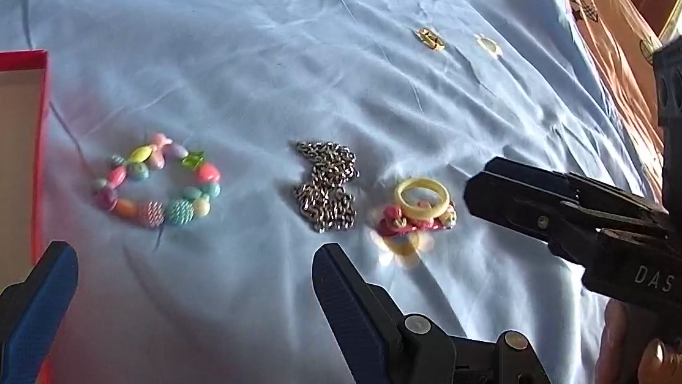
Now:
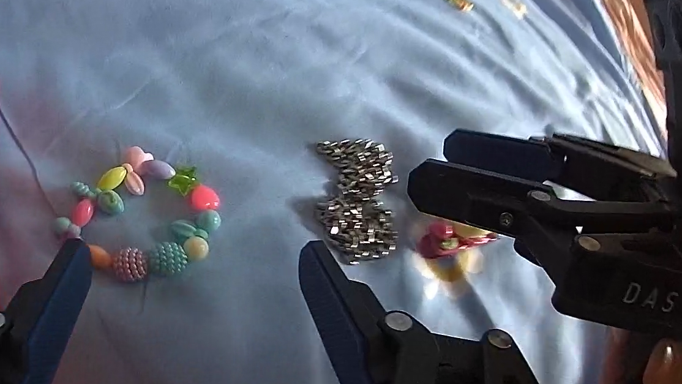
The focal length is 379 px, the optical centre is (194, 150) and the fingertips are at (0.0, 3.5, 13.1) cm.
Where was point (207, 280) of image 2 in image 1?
[208, 230]
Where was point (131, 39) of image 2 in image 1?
[160, 57]
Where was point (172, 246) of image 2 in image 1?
[183, 204]
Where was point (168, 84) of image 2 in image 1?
[186, 93]
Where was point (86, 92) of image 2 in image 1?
[122, 93]
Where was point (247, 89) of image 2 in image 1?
[246, 101]
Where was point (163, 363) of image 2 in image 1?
[171, 285]
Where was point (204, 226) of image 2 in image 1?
[208, 193]
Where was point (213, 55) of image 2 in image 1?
[222, 74]
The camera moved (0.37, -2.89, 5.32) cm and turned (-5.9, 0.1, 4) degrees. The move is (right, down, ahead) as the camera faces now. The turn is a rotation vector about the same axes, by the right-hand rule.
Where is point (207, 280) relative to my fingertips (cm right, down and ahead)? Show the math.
In image 1: (208, 230)
Lens distortion: small
Without the rotation = (208, 230) rotated by (5.9, -0.1, -4) degrees = (211, 189)
Shift in y = 189 − 280 = -91 px
Pixels from centre = 189 − 150 = 39 px
Depth = (focal length × move down − pixels from centre × move ahead) ÷ shift = (379 × (-2.89) − 39 × 5.32) ÷ (-91) = (-1095.31 − 207.48) ÷ (-91) = -1302.79 ÷ (-91) = 14.3 cm
Right of the camera ≈ 0.5 cm
Down from the camera ≈ 5.1 cm
From the fingertips = (right, down, depth) − fingertips = (0.5, 5.1, 14.3) − (0.0, 3.5, 13.1) = (0.5, 1.6, 1.2) cm
Between the fingers? no
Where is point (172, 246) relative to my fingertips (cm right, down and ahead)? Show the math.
In image 1: (183, 204)
Lens distortion: small
Without the rotation = (183, 204) rotated by (5.9, -0.1, -4) degrees = (185, 165)
Shift in y = 165 − 246 = -81 px
Pixels from centre = 165 − 150 = 15 px
Depth = (focal length × move down − pixels from centre × move ahead) ÷ shift = (379 × (-2.89) − 15 × 5.32) ÷ (-81) = (-1095.31 − 79.8) ÷ (-81) = -1175.11 ÷ (-81) = 14.5 cm
Right of the camera = (x − centre x) × depth ÷ focal length = (172 − 194) × 14.5 ÷ 379 = -0.8 cm
Down from the camera = (y − centre y) × depth ÷ focal length = (246 − 150) × 14.5 ÷ 379 = 3.7 cm
From the fingertips = (right, down, depth) − fingertips = (-0.8, 3.7, 14.5) − (0.0, 3.5, 13.1) = (-0.8, 0.2, 1.4) cm
Between the fingers? maybe
